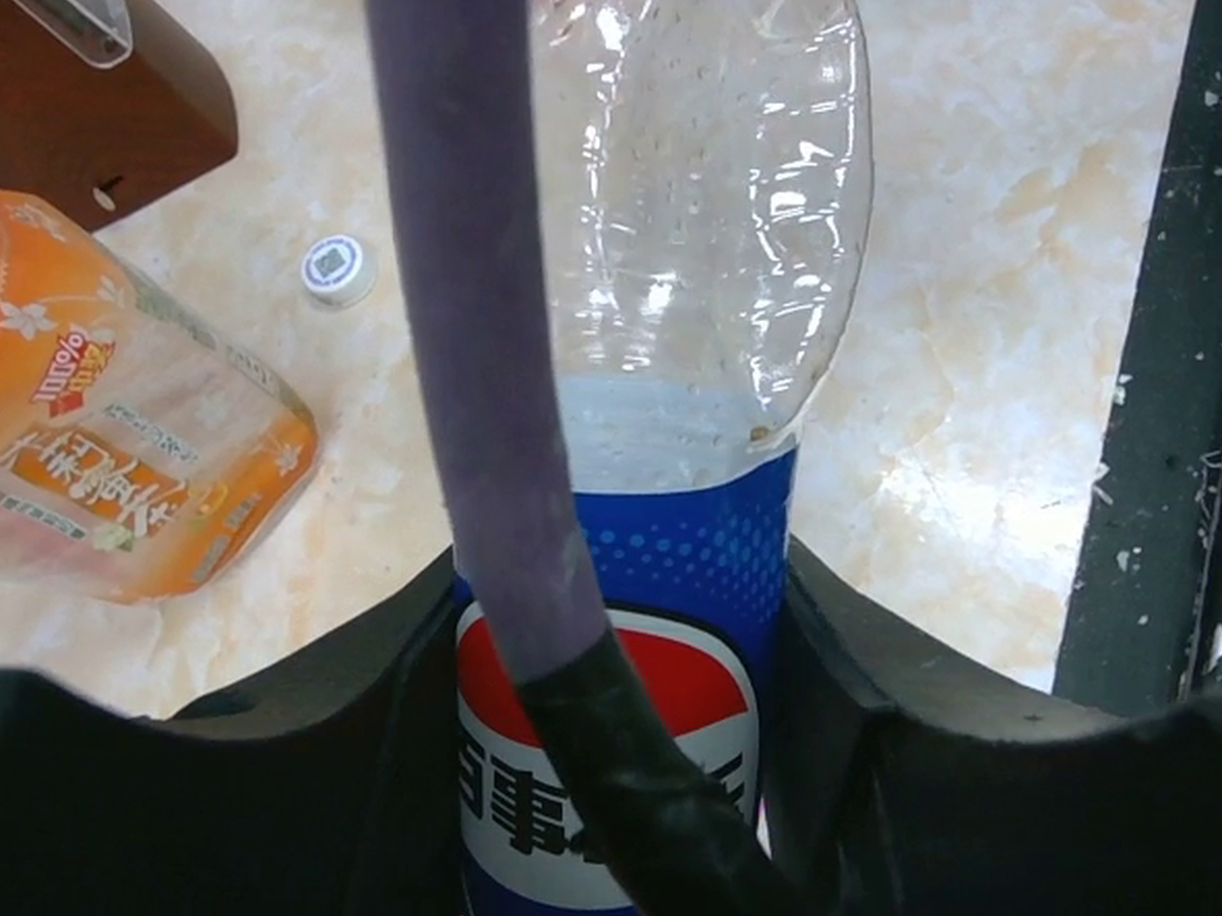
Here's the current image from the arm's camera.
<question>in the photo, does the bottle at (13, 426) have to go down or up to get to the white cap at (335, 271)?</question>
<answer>up</answer>
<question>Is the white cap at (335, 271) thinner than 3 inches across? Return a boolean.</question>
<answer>true</answer>
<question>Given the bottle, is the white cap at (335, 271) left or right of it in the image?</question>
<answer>right</answer>
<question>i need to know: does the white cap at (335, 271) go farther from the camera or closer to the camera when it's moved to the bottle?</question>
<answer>closer</answer>
